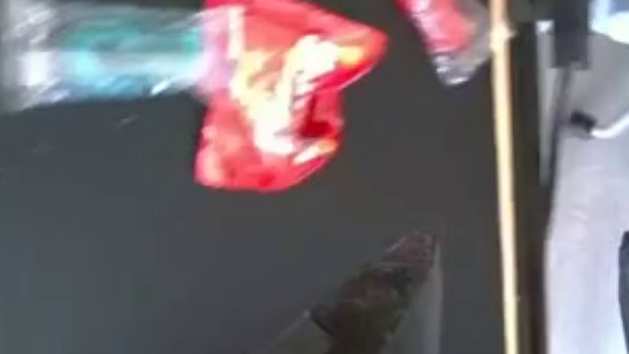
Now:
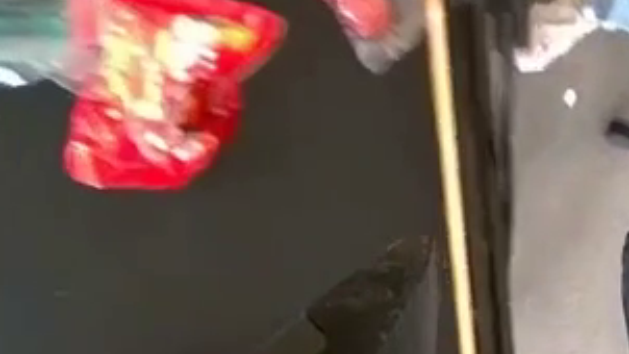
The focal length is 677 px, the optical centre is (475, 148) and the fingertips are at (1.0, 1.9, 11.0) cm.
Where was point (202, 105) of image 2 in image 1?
[310, 114]
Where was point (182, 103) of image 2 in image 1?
[298, 112]
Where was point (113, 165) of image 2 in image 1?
[237, 168]
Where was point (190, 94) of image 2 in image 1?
[305, 104]
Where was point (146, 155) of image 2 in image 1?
[266, 158]
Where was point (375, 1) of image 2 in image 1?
[456, 21]
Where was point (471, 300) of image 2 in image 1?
[515, 291]
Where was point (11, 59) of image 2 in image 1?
[155, 72]
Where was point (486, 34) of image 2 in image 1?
[542, 51]
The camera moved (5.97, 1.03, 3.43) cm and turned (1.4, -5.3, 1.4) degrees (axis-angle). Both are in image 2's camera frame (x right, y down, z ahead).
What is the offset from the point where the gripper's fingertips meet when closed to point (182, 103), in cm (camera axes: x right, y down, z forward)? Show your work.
Match in image 1: (298, 112)
Lens distortion: small
With the camera's turn undone = (298, 112) rotated by (-1.4, 5.3, -1.4) degrees = (363, 133)
Disparity in x = 363 - 182 = 181 px
Pixels from centre = 363 - 475 = -112 px
Depth = (focal length × move right - pixels from centre × move ahead) / disparity = (677 × 5.97 - (-112) × 3.43) / 181 = (4041.69 - (-384.16)) / 181 = 4425.85 / 181 = 24.5 cm
Right of the camera = (x - centre x) × depth / focal length = (182 - 475) × 24.5 / 677 = -10.6 cm
Down from the camera = (y - centre y) × depth / focal length = (103 - 148) × 24.5 / 677 = -1.6 cm
From the fingertips = (right, down, depth) - fingertips = (-10.6, -1.6, 24.5) - (1.0, 1.9, 11.0) = (-11.6, -3.5, 13.5) cm
Between the fingers? no
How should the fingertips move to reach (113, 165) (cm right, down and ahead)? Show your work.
Match in image 1: (237, 168)
Lens distortion: small
With the camera's turn undone = (237, 168) rotated by (-1.4, 5.3, -1.4) degrees = (306, 189)
Disparity in x = 306 - 113 = 193 px
Pixels from centre = 306 - 475 = -169 px
Depth = (focal length × move right - pixels from centre × move ahead) / disparity = (677 × 5.97 - (-169) × 3.43) / 193 = (4041.69 - (-579.67)) / 193 = 4621.36 / 193 = 23.9 cm
Right of the camera = (x - centre x) × depth / focal length = (113 - 475) × 23.9 / 677 = -12.8 cm
Down from the camera = (y - centre y) × depth / focal length = (165 - 148) × 23.9 / 677 = 0.6 cm
From the fingertips = (right, down, depth) - fingertips = (-12.8, 0.6, 23.9) - (1.0, 1.9, 11.0) = (-13.8, -1.3, 12.9) cm
Between the fingers? no
